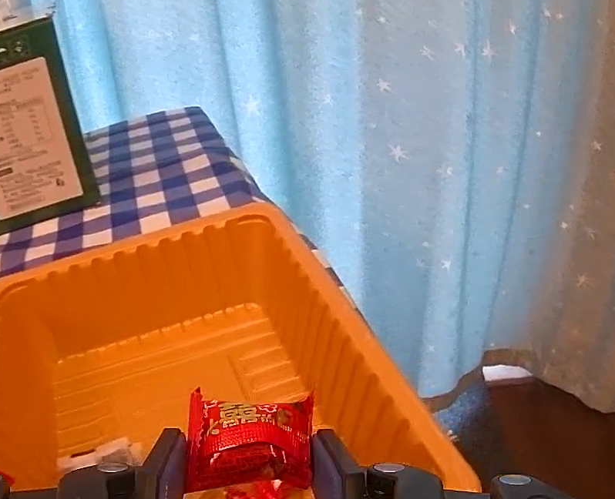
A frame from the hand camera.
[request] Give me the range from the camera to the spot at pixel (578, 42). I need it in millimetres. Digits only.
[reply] 853
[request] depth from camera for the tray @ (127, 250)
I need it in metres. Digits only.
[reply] 0.382
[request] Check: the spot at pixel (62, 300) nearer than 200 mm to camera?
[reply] No
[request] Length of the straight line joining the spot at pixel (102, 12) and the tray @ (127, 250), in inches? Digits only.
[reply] 21.6
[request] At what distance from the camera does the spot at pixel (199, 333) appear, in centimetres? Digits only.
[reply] 39.7
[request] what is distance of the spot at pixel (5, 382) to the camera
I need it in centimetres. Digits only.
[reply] 29.9
